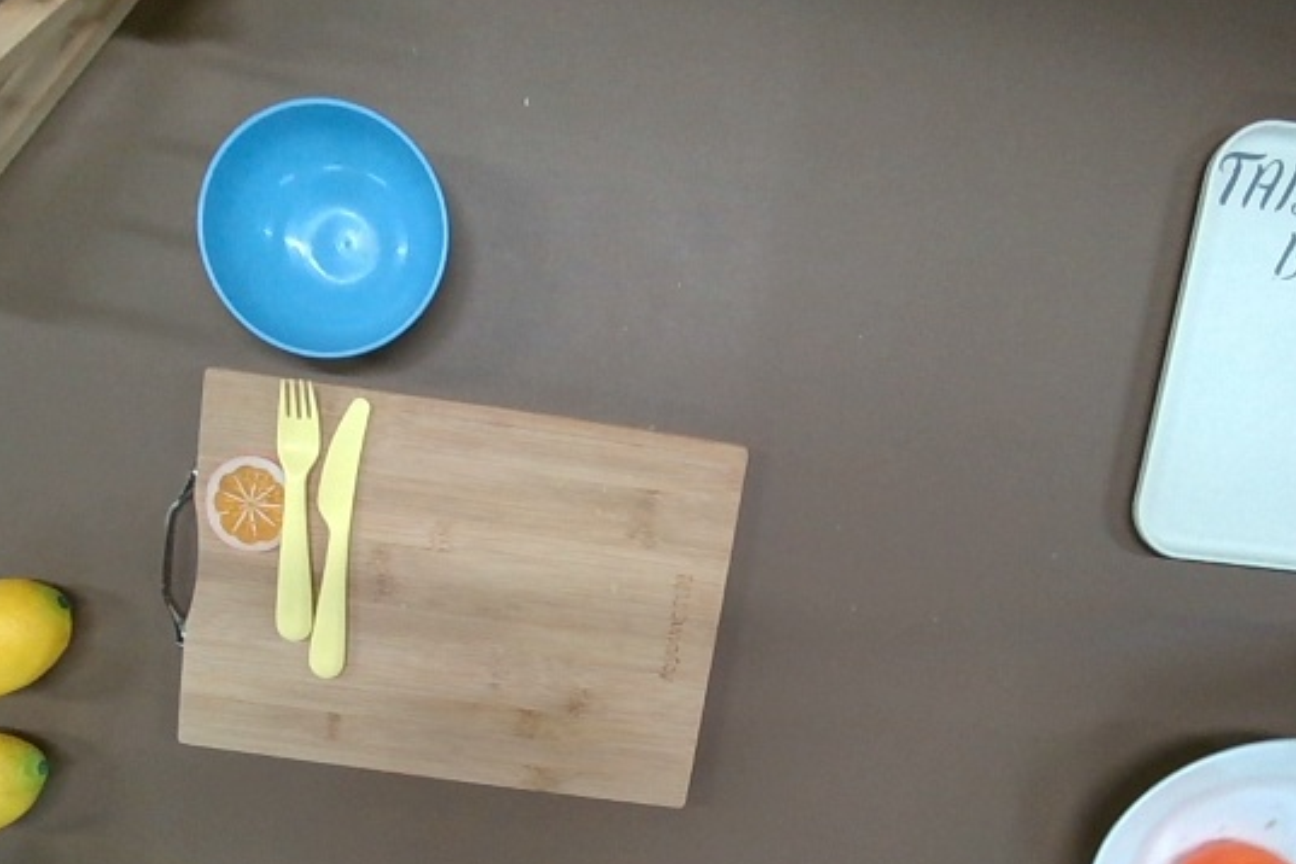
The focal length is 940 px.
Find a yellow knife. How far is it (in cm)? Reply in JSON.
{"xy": [336, 491], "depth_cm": 56.5}
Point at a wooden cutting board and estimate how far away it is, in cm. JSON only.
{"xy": [539, 561], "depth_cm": 58.0}
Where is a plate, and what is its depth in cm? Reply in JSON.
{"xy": [1270, 792], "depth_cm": 62.7}
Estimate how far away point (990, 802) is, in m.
0.64
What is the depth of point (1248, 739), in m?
0.64
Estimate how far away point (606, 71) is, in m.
0.55
